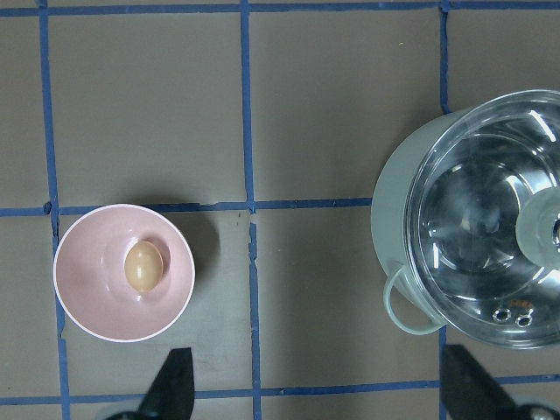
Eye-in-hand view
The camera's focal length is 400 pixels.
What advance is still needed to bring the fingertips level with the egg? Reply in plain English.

0.300 m forward.

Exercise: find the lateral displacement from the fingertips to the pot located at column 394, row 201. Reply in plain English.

Roughly 0.100 m right.

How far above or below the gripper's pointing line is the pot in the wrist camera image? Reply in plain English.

Shift 0.041 m up to line up.

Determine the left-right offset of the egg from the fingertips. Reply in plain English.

Looks like 0.172 m left.

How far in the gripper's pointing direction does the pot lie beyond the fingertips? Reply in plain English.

That'd be 0.254 m.

